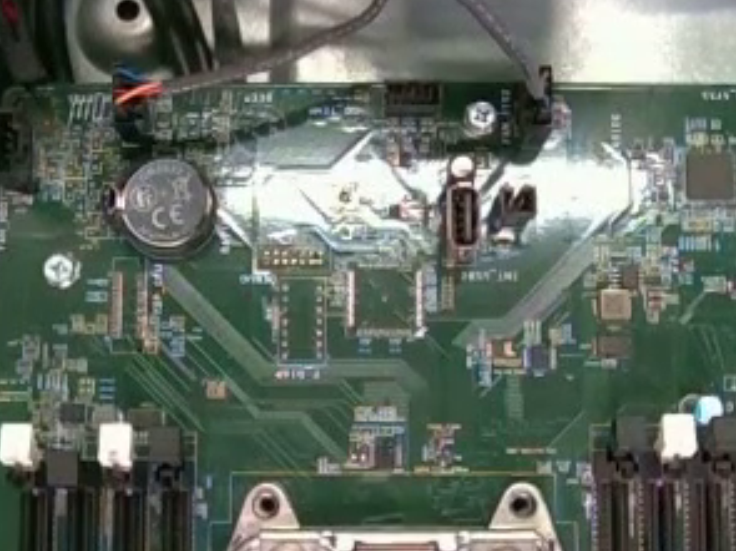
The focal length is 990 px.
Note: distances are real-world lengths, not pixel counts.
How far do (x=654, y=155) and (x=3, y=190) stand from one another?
148 mm

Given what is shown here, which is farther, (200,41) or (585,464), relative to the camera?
(200,41)

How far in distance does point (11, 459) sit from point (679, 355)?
0.476 ft

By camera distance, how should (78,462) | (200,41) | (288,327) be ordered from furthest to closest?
(200,41) → (288,327) → (78,462)

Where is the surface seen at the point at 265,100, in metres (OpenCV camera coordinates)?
(-0.024, -0.039, 0.232)

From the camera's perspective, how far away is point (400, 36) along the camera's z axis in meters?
0.250

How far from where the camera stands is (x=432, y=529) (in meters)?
0.207

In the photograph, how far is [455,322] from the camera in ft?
0.724

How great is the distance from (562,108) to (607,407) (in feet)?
0.227

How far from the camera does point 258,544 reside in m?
0.205

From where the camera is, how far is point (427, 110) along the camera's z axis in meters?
0.229

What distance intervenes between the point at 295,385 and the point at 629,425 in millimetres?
72

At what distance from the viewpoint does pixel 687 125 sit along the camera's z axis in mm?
232

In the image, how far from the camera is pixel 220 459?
213mm

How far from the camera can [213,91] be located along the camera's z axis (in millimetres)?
232

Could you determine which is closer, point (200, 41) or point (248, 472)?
point (248, 472)

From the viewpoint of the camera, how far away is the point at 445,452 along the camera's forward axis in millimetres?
214

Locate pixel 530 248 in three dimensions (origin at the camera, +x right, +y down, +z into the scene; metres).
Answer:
(0.036, -0.006, 0.225)

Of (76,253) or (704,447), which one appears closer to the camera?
(704,447)

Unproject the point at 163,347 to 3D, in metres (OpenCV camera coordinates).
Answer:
(-0.046, 0.016, 0.219)

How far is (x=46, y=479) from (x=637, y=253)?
13.8 centimetres

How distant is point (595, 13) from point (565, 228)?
0.061 metres

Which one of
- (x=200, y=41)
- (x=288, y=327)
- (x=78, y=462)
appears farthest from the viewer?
(x=200, y=41)
